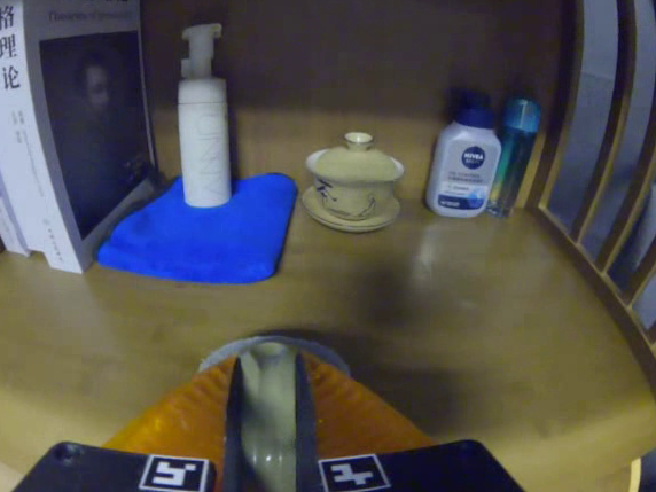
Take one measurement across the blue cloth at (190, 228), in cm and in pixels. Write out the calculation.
Physical size ≈ 13.3 cm
Opposite edges: (115, 228), (287, 228)
Apparent size = 287 − 115 = 172 px
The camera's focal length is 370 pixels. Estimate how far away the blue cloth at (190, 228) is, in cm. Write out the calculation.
Depth = focal length × physical size ÷ apparent size = 370 × 13.3 ÷ 172 = 28.6 cm
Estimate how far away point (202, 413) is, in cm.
9.6
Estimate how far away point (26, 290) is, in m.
0.231
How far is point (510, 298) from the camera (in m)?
0.224
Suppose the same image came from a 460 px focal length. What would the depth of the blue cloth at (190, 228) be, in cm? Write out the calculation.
Depth = focal length × physical size ÷ apparent size = 460 × 13.3 ÷ 172 = 35.6 cm
